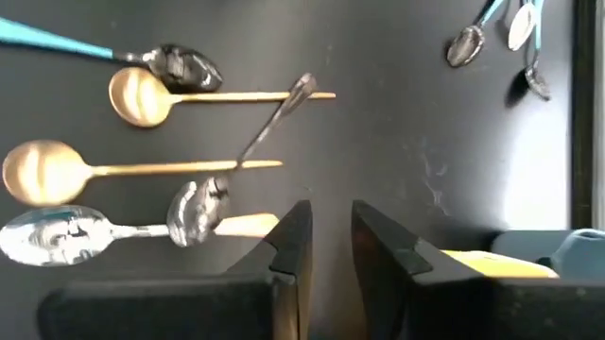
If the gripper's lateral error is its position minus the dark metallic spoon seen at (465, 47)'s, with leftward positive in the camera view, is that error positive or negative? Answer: positive
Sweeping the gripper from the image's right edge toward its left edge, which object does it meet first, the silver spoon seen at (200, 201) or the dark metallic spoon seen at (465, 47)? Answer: the dark metallic spoon
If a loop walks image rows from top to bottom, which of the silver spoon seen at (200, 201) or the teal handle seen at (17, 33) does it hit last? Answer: the silver spoon
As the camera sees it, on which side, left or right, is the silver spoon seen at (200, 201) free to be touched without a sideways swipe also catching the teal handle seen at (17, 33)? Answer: right
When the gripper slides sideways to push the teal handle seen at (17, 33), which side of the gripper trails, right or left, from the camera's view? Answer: right
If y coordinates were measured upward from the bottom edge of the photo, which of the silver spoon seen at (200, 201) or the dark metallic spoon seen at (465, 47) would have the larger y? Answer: the dark metallic spoon
